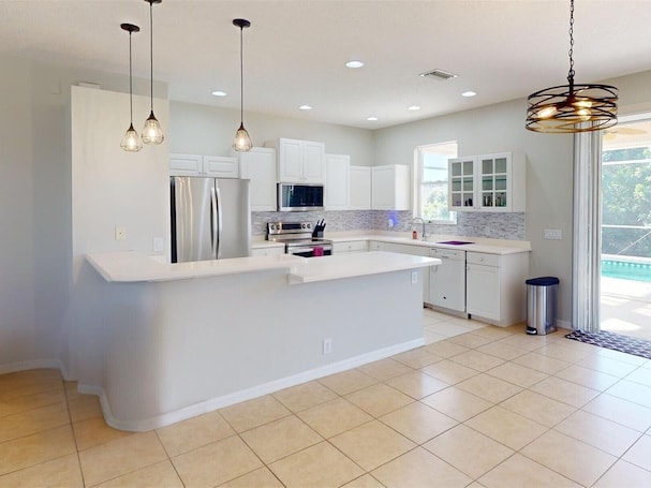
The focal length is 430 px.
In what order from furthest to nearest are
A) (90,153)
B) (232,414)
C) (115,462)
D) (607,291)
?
(607,291) > (90,153) > (232,414) > (115,462)

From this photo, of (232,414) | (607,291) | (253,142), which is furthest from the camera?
(607,291)

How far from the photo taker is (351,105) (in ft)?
18.7

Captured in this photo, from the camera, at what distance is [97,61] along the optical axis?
3909 mm

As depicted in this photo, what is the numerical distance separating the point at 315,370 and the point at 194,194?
2374 millimetres

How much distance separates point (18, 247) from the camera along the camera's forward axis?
386 centimetres

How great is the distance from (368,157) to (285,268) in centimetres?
465

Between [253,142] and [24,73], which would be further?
[253,142]

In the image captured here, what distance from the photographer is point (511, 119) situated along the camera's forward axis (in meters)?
5.50

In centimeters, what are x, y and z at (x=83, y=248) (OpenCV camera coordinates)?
(-203, 4, 365)

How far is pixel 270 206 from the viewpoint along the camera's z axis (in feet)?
19.5

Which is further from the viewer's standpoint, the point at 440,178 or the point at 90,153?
the point at 440,178

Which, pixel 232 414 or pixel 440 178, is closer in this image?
pixel 232 414

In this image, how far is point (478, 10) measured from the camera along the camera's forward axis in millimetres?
2924

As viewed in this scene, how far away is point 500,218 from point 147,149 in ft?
14.2

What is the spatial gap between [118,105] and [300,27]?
175 centimetres

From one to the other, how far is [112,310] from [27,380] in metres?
1.42

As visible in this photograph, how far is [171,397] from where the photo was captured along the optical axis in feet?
9.60

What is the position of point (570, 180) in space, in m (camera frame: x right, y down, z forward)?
(2.79, -0.72, 4.95)

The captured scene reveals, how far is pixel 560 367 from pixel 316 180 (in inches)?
152

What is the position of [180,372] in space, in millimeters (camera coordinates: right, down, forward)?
(-984, 875, 2956)

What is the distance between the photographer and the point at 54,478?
2.32 m

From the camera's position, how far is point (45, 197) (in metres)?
3.94
